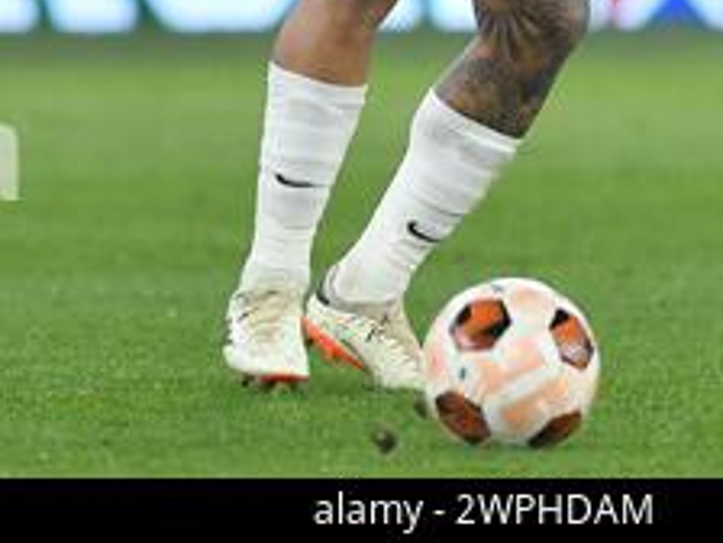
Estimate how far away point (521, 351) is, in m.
13.469
